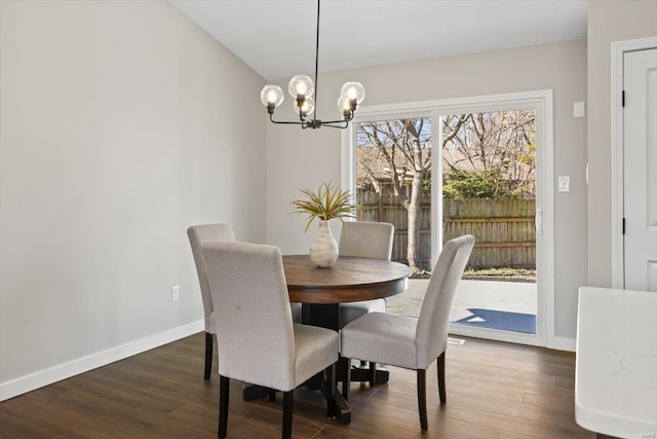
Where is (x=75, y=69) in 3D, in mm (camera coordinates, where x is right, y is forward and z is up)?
(-1696, 2928, 1004)

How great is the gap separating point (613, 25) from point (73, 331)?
393cm

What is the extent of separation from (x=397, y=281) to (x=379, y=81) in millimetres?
2482

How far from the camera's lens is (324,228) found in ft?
8.75

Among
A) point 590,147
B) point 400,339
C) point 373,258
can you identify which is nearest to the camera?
point 400,339

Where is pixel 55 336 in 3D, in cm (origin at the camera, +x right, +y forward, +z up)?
(-177, 284, -76)

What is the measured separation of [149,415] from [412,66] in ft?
11.4

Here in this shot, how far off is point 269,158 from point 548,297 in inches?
121

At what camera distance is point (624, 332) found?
101 centimetres

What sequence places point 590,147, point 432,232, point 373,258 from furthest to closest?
1. point 432,232
2. point 373,258
3. point 590,147

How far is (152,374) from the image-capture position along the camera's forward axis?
2.96 m

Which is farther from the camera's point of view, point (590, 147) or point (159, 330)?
point (159, 330)

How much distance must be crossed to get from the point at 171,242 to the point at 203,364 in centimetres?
110

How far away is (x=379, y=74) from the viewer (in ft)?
13.8

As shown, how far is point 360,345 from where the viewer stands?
2326 millimetres

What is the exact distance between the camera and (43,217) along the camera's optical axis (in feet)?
9.04

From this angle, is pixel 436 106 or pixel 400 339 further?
pixel 436 106

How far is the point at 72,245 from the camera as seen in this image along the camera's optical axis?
2934 mm

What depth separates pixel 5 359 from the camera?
8.43 feet

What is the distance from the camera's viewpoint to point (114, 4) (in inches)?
124

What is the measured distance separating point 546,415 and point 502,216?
1.79 metres

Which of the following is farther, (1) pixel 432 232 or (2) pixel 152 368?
(1) pixel 432 232

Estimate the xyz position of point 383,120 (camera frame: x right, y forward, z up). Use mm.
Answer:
(536, 4262, 961)
